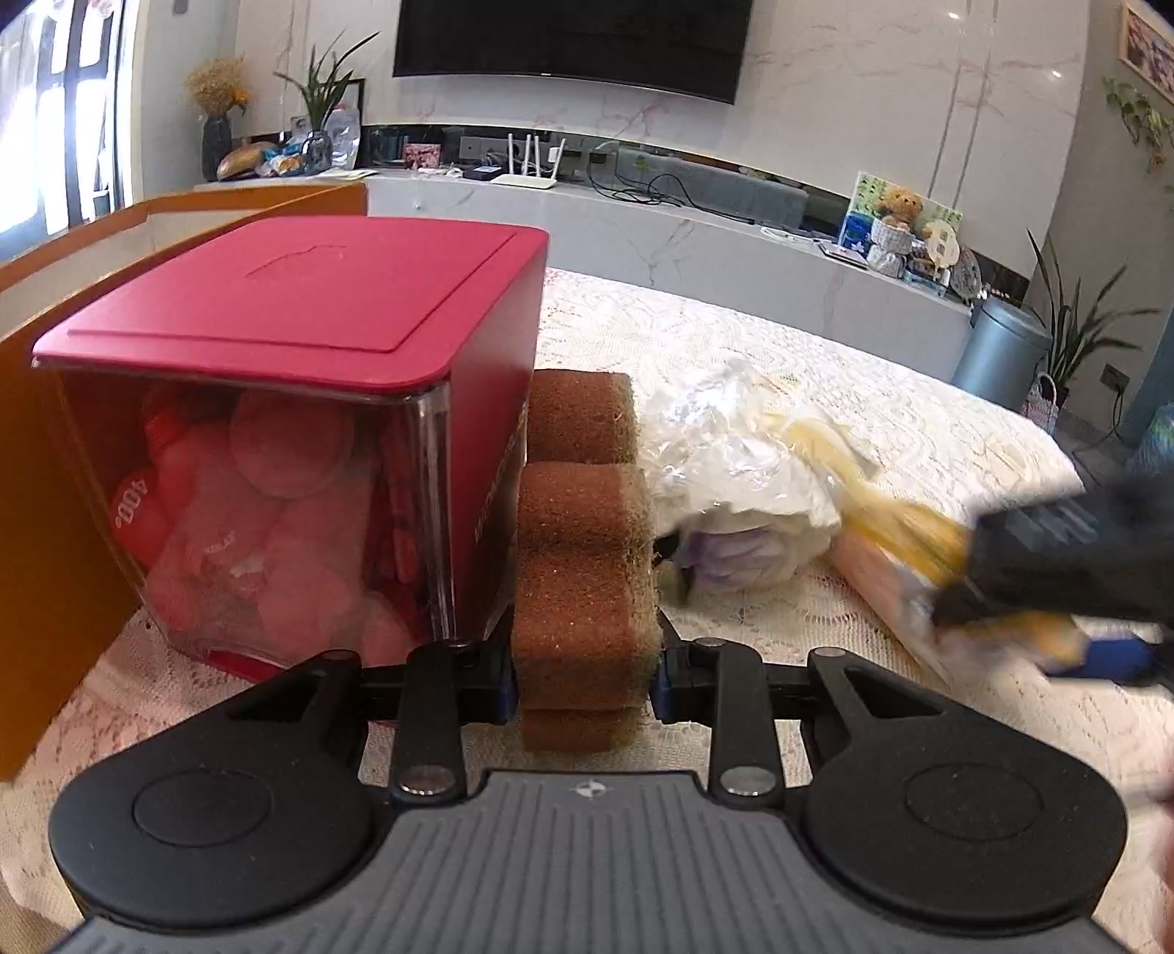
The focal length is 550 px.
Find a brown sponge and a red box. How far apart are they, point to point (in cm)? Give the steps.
Brown sponge: pixel (580, 419), depth ~ 15.1 cm
Red box: pixel (295, 409), depth ~ 8.5 cm
Gap in the image plane ~ 4.9 cm
Depth gap = 15.1 - 8.5 = 6.6 cm
Total distance = sqrt(gap in the image plane**2 + depth gap**2) = sqrt(4.9**2 + 6.6**2) = 8.2 cm
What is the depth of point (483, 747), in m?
0.144
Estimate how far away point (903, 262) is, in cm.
135.7
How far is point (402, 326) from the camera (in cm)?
9.3
